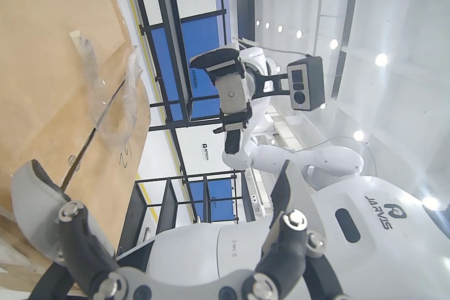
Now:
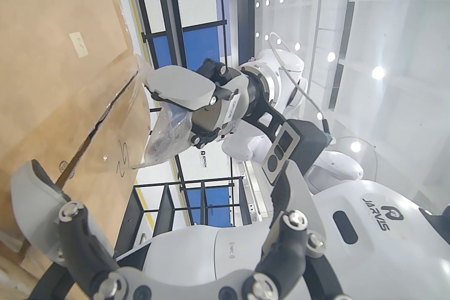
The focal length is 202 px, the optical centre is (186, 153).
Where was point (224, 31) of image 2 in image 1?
[223, 21]
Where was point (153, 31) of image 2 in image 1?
[150, 23]
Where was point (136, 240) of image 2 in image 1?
[140, 234]
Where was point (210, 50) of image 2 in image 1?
[210, 40]
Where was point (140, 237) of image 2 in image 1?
[145, 231]
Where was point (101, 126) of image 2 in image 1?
moved
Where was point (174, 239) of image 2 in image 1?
[176, 237]
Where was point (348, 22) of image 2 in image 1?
[351, 8]
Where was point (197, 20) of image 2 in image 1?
[195, 10]
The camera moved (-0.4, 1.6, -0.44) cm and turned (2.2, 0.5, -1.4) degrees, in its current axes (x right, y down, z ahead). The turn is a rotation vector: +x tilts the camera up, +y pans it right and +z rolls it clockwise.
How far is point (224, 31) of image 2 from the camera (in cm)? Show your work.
Match in image 1: (223, 21)
Lens distortion: small
With the camera's turn undone = (223, 21) rotated by (-2.2, -0.5, 1.4) degrees = (223, 33)
Disparity in y = 33 - 31 = 2 px, too small to triangulate
Depth ≈ 257.0 cm
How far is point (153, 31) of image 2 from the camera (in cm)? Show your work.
Match in image 1: (150, 23)
Lens distortion: small
With the camera's turn undone = (150, 23) rotated by (-2.2, -0.5, 1.4) degrees = (152, 33)
Disparity in y = 33 - 31 = 2 px, too small to triangulate
Depth ≈ 262.0 cm
